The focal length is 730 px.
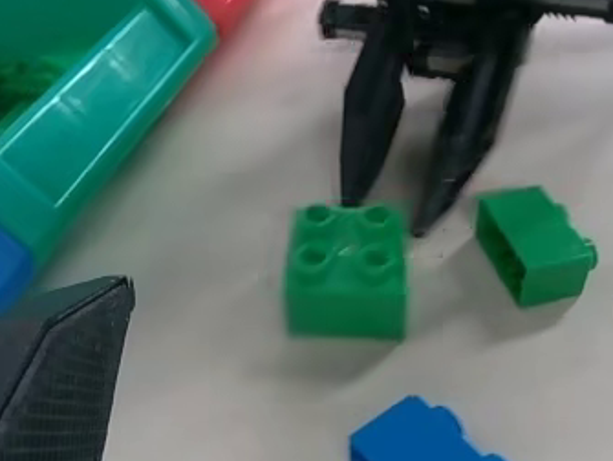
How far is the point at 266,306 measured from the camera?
206 millimetres

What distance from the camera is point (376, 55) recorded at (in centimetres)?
23.9

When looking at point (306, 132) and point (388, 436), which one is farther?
point (306, 132)

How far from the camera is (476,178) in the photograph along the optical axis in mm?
237

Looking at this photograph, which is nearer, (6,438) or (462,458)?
(6,438)

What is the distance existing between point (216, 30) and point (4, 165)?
0.355 ft

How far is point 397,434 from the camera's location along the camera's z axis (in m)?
0.158

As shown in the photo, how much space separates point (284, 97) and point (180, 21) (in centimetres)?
5.1

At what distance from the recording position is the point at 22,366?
0.070m

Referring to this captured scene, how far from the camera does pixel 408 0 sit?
0.237 metres

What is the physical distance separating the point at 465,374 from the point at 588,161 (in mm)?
96

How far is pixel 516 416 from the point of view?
0.172 meters

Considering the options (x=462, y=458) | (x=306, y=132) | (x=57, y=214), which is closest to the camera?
(x=462, y=458)

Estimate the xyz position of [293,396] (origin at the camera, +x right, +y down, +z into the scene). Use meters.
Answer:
(-0.003, 0.042, 0.183)

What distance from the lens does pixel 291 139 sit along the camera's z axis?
0.263m

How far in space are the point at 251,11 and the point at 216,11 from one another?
0.237ft

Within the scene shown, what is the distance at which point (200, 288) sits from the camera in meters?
0.214

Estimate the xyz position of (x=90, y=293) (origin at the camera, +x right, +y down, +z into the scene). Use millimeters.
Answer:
(-26, 8, 89)

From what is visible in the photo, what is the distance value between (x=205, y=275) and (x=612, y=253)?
120 millimetres

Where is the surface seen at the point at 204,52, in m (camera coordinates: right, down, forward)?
(-0.037, -0.064, 0.264)

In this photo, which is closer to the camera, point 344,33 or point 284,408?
point 284,408

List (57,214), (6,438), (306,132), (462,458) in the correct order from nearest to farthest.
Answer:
(6,438) < (462,458) < (57,214) < (306,132)

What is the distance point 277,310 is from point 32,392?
0.453ft
